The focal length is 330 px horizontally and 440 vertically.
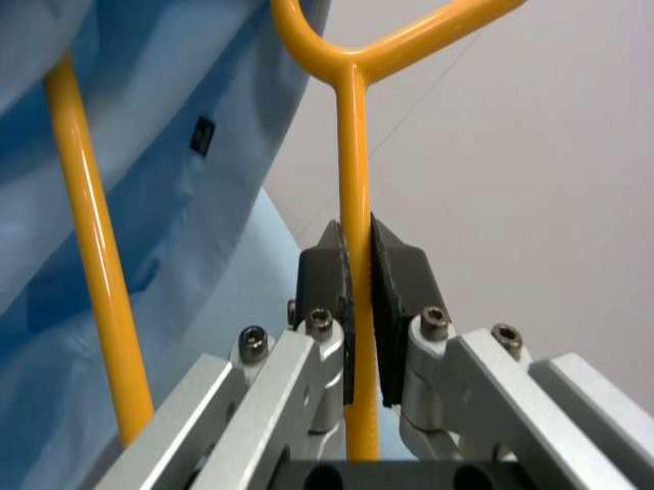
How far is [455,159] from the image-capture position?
61.3 centimetres

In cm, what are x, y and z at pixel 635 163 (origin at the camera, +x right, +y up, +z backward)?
(52.9, 10.5, -55.7)

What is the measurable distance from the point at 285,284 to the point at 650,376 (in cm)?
61.4

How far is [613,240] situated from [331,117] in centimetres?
52.2

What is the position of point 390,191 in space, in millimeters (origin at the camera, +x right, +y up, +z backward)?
(130, 80, -638)

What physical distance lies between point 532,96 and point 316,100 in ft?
1.295

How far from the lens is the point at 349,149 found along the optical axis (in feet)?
0.394

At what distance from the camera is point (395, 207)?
0.637 m

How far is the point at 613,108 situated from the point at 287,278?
0.605m

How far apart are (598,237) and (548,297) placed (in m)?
0.111

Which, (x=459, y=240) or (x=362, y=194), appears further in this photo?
(x=459, y=240)

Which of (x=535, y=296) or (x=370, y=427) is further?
(x=535, y=296)

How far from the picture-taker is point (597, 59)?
0.573 m

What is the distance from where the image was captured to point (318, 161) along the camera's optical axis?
672 millimetres

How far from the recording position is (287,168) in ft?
2.249

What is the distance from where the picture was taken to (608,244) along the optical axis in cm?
55.9

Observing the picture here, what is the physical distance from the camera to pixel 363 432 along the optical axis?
0.392 ft

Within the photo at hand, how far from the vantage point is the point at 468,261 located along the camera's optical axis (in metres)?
0.608

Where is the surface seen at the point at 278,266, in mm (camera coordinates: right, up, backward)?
(-79, -26, -585)

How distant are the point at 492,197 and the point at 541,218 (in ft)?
0.283

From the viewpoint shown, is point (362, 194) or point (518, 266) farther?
point (518, 266)
